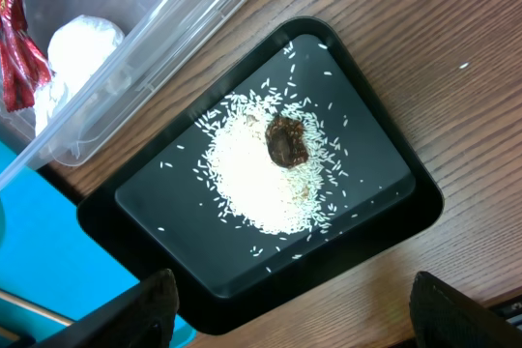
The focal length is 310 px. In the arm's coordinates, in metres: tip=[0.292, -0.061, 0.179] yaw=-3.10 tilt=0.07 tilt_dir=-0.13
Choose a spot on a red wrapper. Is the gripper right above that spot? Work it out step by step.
Red wrapper: at (25, 69)
Going straight down, the gripper lands at: (307, 126)
Gap right in the picture ≈ -0.210 m
Gap up in the picture ≈ 0.047 m
Picture right, in the arm's axes = (cos(yaw), sin(yaw)) = (cos(-3.10), sin(-3.10)) = (-0.999, -0.042)
Picture up, in the arm's axes = (-sin(yaw), cos(yaw)) = (0.042, -0.999)
Move = gap right × picture right + gap up × picture up = -0.210 × (-0.999, -0.042) + 0.047 × (0.042, -0.999) = (0.212, -0.038) m
New position = tip + move = (0.292, -0.061) + (0.212, -0.038) = (0.504, -0.099) m
Length of the move = √(0.212² + (-0.038)²) = 0.215 m
Lined up (within 0.02 m)? 0.215 ≥ 0.02, so no
